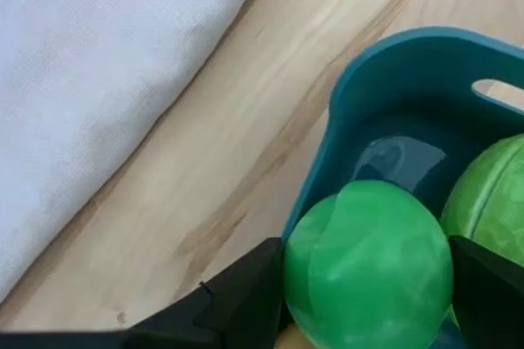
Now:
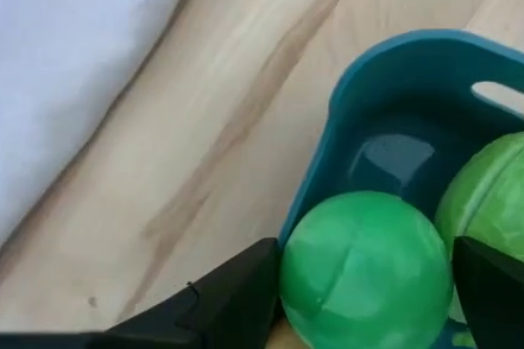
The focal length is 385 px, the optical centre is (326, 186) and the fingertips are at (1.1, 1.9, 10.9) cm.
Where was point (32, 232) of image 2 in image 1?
[67, 244]
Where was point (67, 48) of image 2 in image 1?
[115, 70]
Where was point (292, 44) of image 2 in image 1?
[333, 73]
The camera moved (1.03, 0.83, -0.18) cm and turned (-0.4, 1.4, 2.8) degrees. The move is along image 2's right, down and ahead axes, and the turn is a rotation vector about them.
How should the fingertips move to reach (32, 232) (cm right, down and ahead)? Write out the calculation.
Match in image 1: (67, 244)
Lens distortion: small
With the camera's turn undone = (67, 244) rotated by (0.4, -1.4, -2.8) degrees = (57, 255)
Parallax in x = 57 - 32 = 25 px
Pixels from centre = 57 - 326 = -269 px
Depth = (focal length * move right - pixels from centre * move ahead) / parallax = (385 * 1.03 - (-269) * (-0.18)) / 25 = (396.55 - 48.42) / 25 = 348.13 / 25 = 13.9 cm
Right of the camera ≈ -10.8 cm
Down from the camera ≈ 1.7 cm
Offset = (right, down, depth) - fingertips = (-10.8, 1.7, 13.9) - (1.1, 1.9, 10.9) = (-11.9, -0.2, 3.0) cm
If I closed now, would that point be between the fingertips? no
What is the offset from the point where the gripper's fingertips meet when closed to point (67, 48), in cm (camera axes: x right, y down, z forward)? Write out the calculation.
Match in image 1: (115, 70)
Lens distortion: small
With the camera's turn undone = (115, 70) rotated by (0.4, -1.4, -2.8) degrees = (97, 76)
Parallax in x = 97 - 67 = 30 px
Pixels from centre = 97 - 326 = -229 px
Depth = (focal length * move right - pixels from centre * move ahead) / parallax = (385 * 1.03 - (-229) * (-0.18)) / 30 = (396.55 - 41.22) / 30 = 355.33 / 30 = 11.8 cm
Right of the camera = (x - centre x) * depth / focal length = (67 - 326) * 11.8 / 385 = -7.9 cm
Down from the camera = (y - centre y) * depth / focal length = (48 - 186) * 11.8 / 385 = -4.2 cm
Offset = (right, down, depth) - fingertips = (-7.9, -4.2, 11.8) - (1.1, 1.9, 10.9) = (-9.0, -6.1, 0.9) cm
If I closed now, would that point be between the fingertips? no
